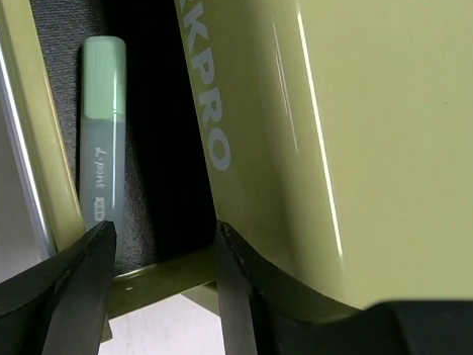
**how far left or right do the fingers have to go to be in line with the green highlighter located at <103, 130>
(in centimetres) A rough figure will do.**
It's 3 centimetres to the left.

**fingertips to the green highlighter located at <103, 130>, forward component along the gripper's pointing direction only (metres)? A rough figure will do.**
It's 0.07 metres.

